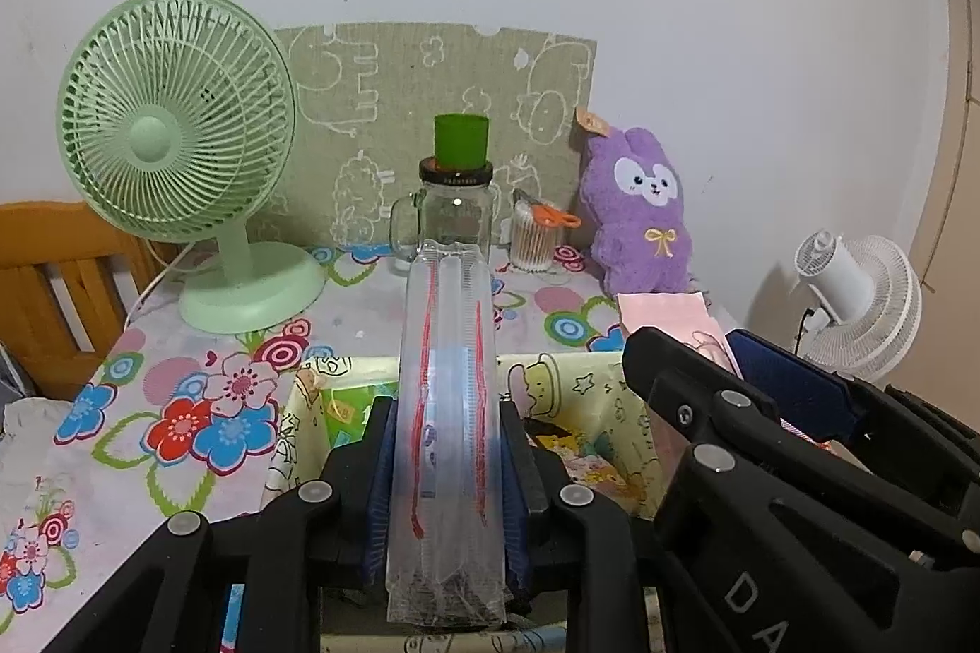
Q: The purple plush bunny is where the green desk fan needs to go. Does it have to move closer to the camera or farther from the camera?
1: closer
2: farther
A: 2: farther
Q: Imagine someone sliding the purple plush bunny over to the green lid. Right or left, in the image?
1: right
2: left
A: 2: left
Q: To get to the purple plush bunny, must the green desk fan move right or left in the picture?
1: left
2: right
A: 2: right
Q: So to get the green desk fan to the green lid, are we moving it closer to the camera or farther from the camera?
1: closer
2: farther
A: 2: farther
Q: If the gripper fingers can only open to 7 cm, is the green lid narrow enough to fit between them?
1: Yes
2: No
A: 1: Yes
